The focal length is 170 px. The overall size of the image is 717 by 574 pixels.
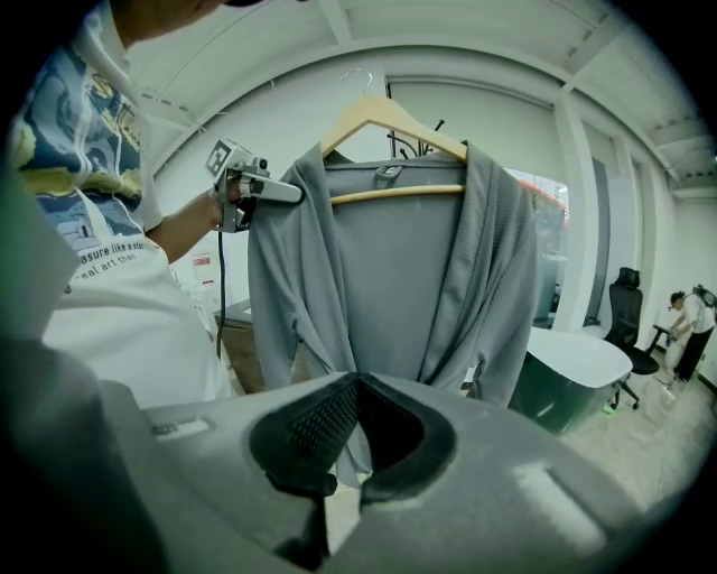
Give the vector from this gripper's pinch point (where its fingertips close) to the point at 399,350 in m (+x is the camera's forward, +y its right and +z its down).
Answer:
(0.127, 0.064, 0.040)

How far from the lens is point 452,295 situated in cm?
20.2

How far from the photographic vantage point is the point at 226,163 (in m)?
0.179

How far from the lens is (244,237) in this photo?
1197mm

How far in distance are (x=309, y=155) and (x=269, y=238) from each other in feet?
0.465

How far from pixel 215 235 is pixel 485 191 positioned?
184.4 centimetres

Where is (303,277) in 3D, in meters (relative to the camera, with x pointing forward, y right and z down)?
(0.246, -0.086, -0.013)

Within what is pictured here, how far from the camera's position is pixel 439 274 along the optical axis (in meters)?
0.212

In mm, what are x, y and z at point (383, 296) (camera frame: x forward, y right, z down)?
(234, 33, 15)

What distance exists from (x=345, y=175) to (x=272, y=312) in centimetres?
25.5

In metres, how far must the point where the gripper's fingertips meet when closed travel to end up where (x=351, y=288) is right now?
0.145

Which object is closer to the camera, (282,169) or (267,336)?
(267,336)

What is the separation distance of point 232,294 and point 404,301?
66.95 inches

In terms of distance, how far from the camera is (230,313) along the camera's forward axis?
0.890 meters

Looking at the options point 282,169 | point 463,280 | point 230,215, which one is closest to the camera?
point 463,280

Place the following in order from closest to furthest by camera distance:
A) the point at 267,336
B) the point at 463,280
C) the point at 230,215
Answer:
the point at 463,280, the point at 230,215, the point at 267,336

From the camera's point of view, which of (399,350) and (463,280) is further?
(399,350)

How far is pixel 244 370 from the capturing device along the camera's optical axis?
910mm

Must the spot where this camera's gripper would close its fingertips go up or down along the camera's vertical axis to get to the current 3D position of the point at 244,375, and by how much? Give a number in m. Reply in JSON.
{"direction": "down", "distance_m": 0.541}

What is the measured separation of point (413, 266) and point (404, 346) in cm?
11.5

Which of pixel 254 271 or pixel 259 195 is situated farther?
pixel 254 271

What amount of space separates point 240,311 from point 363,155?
1.234 meters

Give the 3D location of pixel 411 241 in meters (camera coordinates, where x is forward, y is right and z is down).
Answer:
(0.216, 0.069, -0.059)

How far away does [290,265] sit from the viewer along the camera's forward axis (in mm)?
248

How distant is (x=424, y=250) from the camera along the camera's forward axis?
0.702ft

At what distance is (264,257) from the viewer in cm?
25.4

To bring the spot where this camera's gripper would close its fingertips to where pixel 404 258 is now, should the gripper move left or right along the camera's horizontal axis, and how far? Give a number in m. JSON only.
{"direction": "right", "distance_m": 0.067}
